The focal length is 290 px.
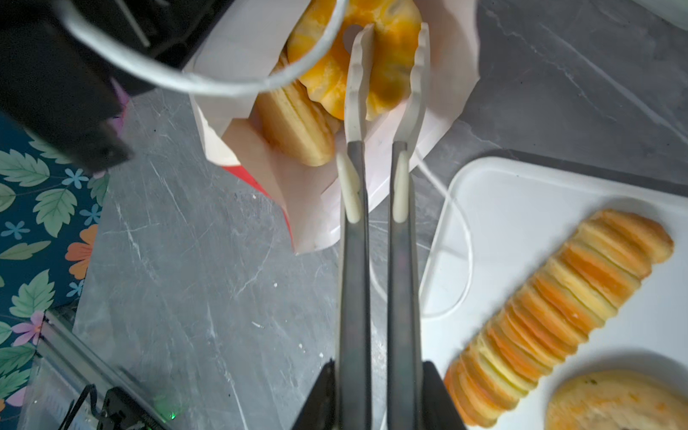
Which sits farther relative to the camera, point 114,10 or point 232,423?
point 232,423

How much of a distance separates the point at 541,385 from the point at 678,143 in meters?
0.204

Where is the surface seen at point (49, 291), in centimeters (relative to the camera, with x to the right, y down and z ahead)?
(-50.8, 12.5, 56.7)

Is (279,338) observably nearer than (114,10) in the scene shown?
No

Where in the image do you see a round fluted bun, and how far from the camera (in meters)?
[391, 7], 0.145 meters

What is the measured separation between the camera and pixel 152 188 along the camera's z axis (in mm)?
460

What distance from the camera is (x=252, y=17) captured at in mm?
136

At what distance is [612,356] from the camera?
195 millimetres

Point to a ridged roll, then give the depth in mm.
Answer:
(294,125), 188 mm

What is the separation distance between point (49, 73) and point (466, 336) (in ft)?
0.912

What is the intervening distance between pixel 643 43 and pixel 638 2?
0.093ft

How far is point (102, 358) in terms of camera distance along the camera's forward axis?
0.489 m

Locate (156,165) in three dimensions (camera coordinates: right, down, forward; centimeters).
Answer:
(-27.3, -6.9, 45.9)

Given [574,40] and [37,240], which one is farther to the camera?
[37,240]

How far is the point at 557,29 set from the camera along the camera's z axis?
0.226 meters

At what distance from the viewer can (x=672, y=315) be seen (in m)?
0.180

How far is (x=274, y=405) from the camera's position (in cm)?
33.8

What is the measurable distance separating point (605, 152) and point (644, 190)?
39 millimetres

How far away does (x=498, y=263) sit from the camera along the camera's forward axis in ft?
0.770

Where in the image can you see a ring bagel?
(590, 408)

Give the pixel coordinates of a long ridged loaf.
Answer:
(564, 311)
